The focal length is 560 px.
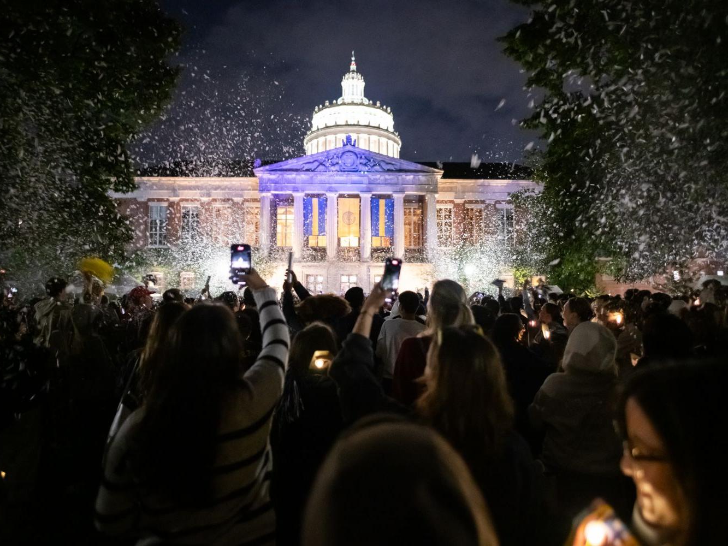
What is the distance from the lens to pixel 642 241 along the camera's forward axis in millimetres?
13212

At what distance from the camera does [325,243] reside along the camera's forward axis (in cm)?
4760

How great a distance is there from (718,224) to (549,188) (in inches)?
414

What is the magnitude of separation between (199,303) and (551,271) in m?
23.2

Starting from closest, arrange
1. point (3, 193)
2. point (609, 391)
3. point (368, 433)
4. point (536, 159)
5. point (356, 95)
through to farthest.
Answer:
point (368, 433) → point (609, 391) → point (3, 193) → point (536, 159) → point (356, 95)

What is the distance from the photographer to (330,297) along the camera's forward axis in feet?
17.8

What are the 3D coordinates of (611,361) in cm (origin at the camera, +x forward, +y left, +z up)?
(331, -148, -53)

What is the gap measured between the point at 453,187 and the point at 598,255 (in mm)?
29943

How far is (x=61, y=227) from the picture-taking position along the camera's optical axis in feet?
49.4

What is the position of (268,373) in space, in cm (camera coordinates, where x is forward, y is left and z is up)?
(227, 38, -41)

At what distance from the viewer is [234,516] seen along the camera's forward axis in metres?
2.12

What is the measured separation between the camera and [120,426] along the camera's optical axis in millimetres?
2157

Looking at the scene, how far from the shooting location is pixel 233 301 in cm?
920

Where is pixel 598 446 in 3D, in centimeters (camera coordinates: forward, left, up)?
(321, -135, -100)

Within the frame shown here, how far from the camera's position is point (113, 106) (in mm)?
14998

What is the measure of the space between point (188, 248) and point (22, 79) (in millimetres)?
34077

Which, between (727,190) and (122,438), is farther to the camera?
(727,190)

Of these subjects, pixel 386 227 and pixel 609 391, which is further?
pixel 386 227

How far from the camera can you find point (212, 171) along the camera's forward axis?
49.2m

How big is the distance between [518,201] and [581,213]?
1700cm

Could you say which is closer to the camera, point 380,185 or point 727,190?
point 727,190

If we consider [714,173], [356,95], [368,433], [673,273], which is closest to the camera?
[368,433]

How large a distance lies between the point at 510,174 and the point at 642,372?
168 ft
